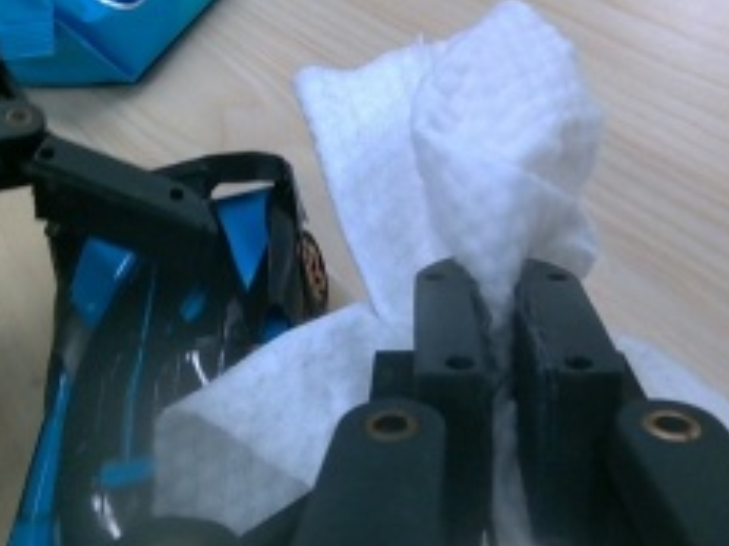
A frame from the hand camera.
The spot at (184, 86) to the spot at (405, 314), how far?
1) 21.4 centimeters 2) 90.6 centimeters 3) 56.0 centimeters 4) 34.6 centimeters

1) 21.4 centimeters

please estimate depth for the spot at (260, 194)
1) 11.2 centimeters 2) 18.0 centimeters

2) 18.0 centimeters

What's the depth to the spot at (386, 203)?
1) 2.9 centimeters 2) 6.6 centimeters 3) 4.3 centimeters 4) 10.0 centimeters

4) 10.0 centimeters

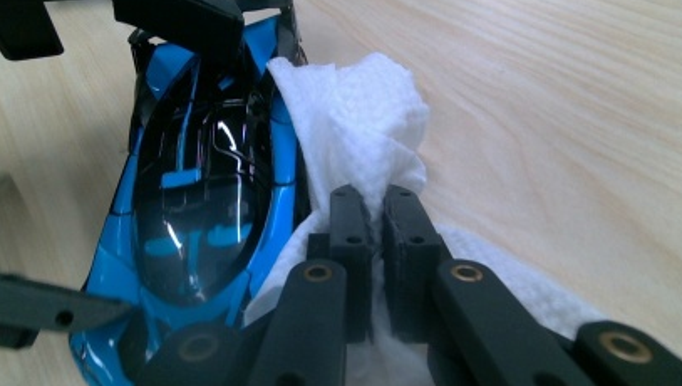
The spot at (357, 304) to the spot at (42, 84), how far?
1) 6.5 centimeters 2) 12.4 centimeters 3) 23.8 centimeters 4) 45.5 centimeters

3) 23.8 centimeters

please estimate depth for the spot at (51, 121)
1) 2.1 centimeters 2) 9.1 centimeters 3) 18.7 centimeters 4) 4.4 centimeters

3) 18.7 centimeters

What's the depth to the spot at (168, 235)?
1) 18.8 centimeters 2) 10.2 centimeters 3) 5.5 centimeters 4) 34.9 centimeters

2) 10.2 centimeters

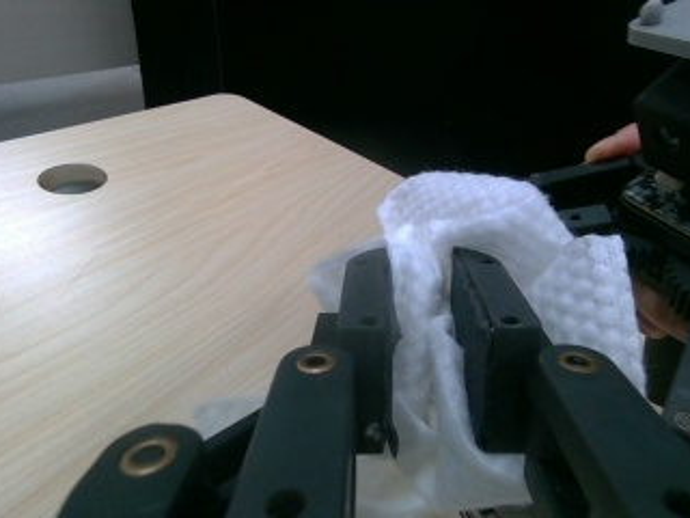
The spot at (54, 283) to the spot at (682, 152), how far?
1) 34.1 centimeters 2) 72.9 centimeters

1) 34.1 centimeters

please estimate depth for the spot at (54, 283)
1) 31.2 centimeters 2) 16.6 centimeters

1) 31.2 centimeters

What's the depth to the spot at (434, 393)?
1) 5.8 centimeters 2) 8.9 centimeters

2) 8.9 centimeters

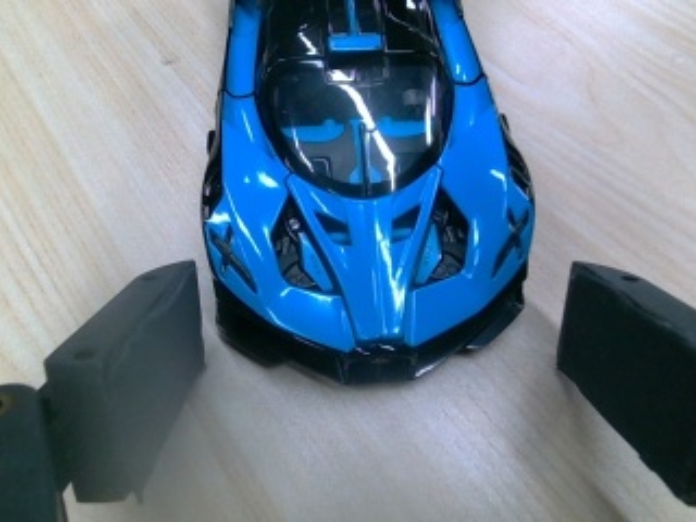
The spot at (135, 270) to the spot at (377, 403), how far?
1) 11.8 centimeters 2) 3.6 centimeters 3) 6.5 centimeters

3) 6.5 centimeters

please estimate depth for the spot at (644, 144)
1) 13.4 centimeters 2) 6.7 centimeters 3) 1.7 centimeters 4) 3.4 centimeters

1) 13.4 centimeters

What's the depth to the spot at (579, 77)?
1) 26.9 centimeters 2) 14.7 centimeters

2) 14.7 centimeters

